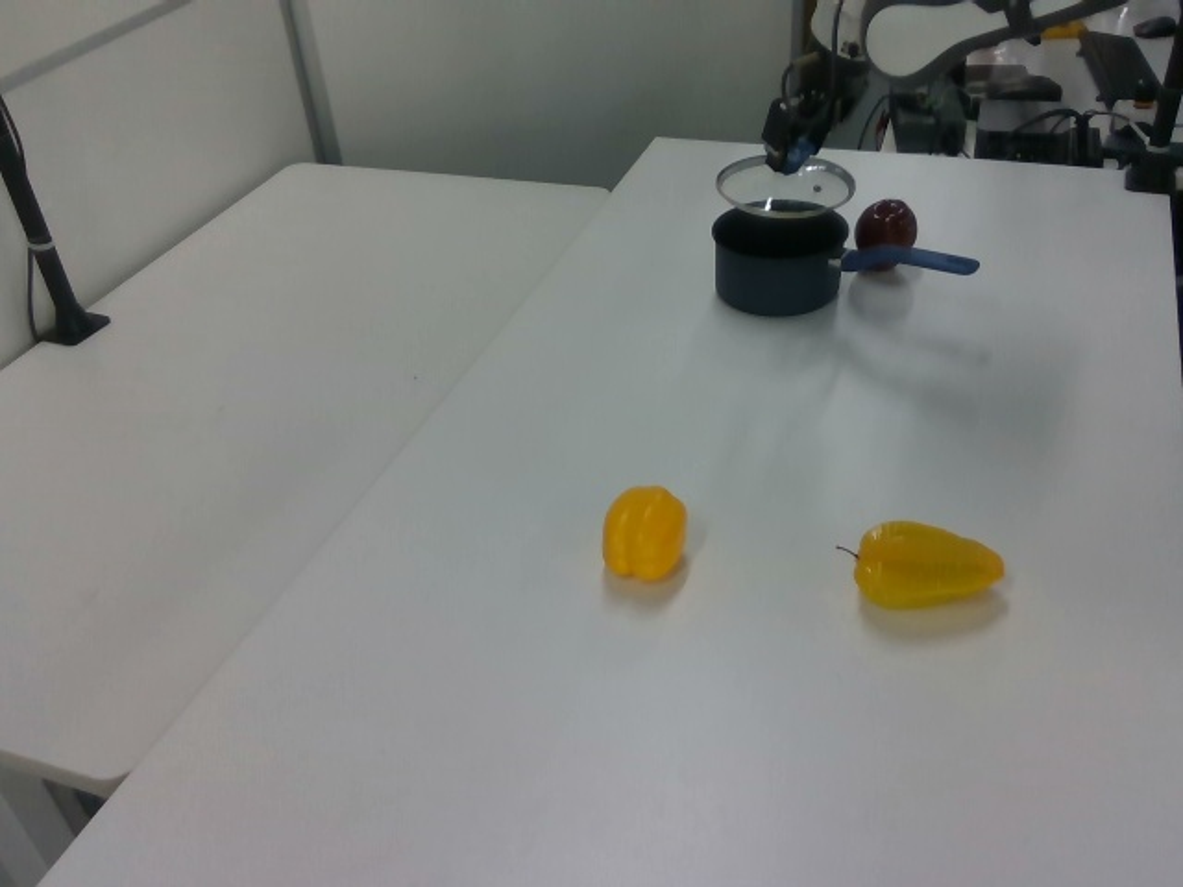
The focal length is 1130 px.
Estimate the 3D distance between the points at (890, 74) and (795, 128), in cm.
22.8
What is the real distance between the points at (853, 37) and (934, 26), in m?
0.163
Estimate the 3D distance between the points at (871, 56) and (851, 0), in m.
0.112
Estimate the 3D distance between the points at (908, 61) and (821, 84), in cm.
19.4
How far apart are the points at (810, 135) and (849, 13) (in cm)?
22.0
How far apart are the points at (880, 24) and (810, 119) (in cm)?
23.5
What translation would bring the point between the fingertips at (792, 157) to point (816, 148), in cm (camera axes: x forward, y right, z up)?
0.5, 3.0, 1.2
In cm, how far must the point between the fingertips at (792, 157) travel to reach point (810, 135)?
3.6
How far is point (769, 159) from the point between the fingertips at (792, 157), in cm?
4.4
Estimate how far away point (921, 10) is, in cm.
102.7
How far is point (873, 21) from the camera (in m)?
1.058
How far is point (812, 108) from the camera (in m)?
1.278
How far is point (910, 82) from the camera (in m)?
1.076
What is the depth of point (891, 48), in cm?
105.4
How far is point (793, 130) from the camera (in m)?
1.300
